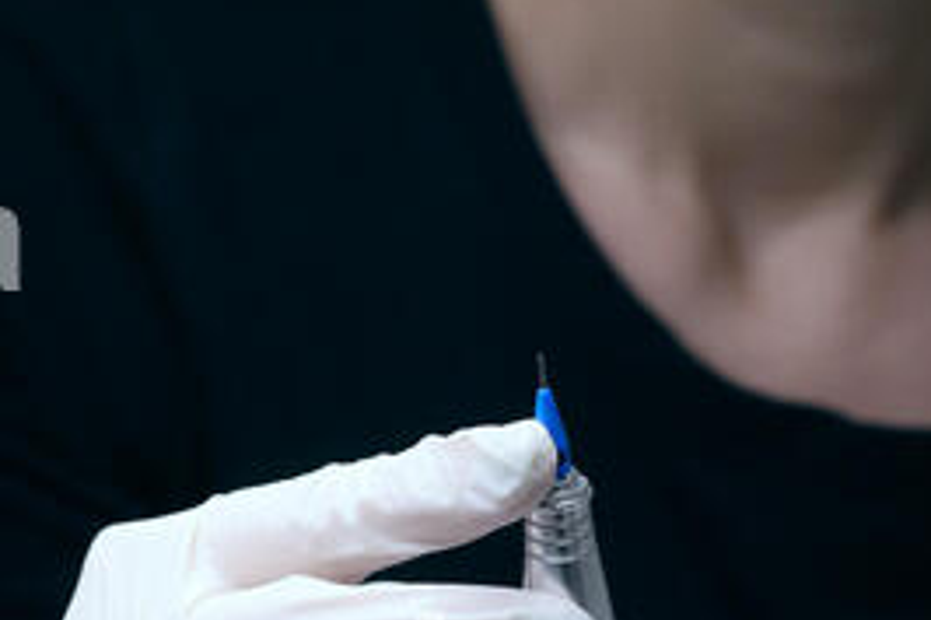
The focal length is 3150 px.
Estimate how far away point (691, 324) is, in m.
0.92
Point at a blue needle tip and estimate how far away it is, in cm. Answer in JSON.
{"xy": [551, 418], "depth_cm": 70.9}
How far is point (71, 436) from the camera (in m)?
0.88
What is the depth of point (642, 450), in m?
0.91
